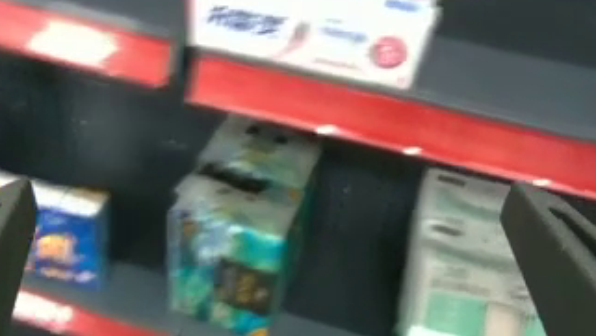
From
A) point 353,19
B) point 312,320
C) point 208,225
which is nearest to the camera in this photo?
point 353,19

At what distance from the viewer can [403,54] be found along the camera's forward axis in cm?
50.7

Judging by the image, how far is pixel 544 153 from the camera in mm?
503

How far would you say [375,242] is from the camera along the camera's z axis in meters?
0.954

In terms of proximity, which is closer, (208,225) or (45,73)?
(208,225)

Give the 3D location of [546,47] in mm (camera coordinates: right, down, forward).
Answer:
(241, -115, 639)

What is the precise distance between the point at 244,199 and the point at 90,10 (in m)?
0.266

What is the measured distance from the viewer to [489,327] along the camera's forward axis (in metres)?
0.761

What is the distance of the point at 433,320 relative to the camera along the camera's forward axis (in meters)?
0.758

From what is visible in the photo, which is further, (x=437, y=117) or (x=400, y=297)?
(x=400, y=297)

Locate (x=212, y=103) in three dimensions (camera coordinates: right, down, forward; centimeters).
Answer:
(-7.3, -5.4, 52.4)

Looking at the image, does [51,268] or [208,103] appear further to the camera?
[51,268]

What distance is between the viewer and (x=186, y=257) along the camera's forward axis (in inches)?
27.87

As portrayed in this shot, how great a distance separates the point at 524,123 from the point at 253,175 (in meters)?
0.325

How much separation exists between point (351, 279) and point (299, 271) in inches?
3.02

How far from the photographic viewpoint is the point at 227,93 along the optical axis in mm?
524

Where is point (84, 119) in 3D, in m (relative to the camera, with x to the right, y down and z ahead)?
(-0.336, -0.075, 0.943)

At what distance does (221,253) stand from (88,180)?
0.411 m

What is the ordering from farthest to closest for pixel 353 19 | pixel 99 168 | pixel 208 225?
pixel 99 168 > pixel 208 225 > pixel 353 19

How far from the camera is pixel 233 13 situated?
1.682 ft

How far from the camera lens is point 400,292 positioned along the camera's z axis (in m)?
0.872

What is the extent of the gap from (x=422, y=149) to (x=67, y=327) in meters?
0.508

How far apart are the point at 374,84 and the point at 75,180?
65.7cm
